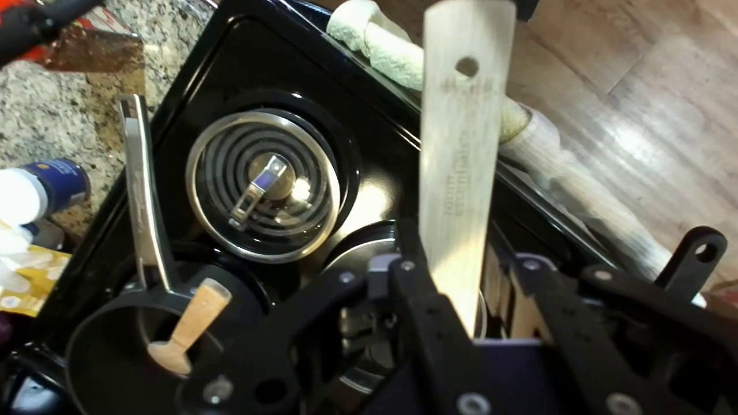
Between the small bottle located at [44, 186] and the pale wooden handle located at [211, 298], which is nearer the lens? The pale wooden handle
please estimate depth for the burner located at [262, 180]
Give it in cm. 44 centimetres
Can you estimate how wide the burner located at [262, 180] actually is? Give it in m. 0.17 metres
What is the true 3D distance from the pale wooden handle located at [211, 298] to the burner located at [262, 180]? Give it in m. 0.15 metres
